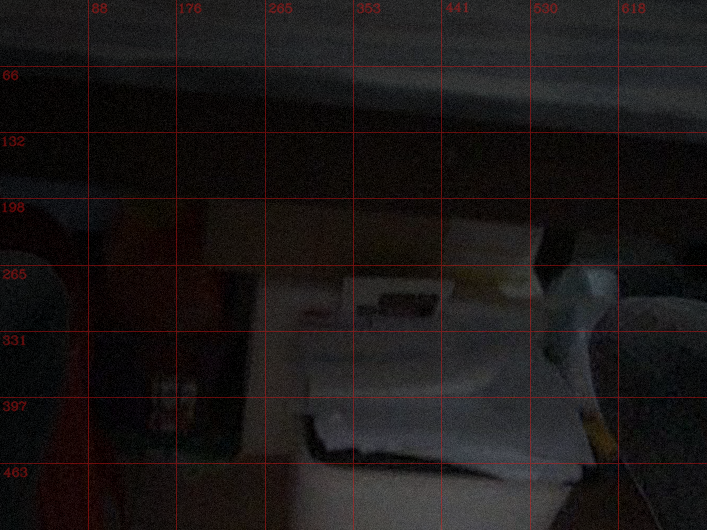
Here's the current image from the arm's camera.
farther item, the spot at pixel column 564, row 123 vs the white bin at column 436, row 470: The white bin at column 436, row 470
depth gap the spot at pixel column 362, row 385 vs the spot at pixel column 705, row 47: 30.5 cm
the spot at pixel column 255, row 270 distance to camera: 100.4 cm
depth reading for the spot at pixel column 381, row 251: 102.2 cm
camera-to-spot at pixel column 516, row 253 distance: 108.8 cm
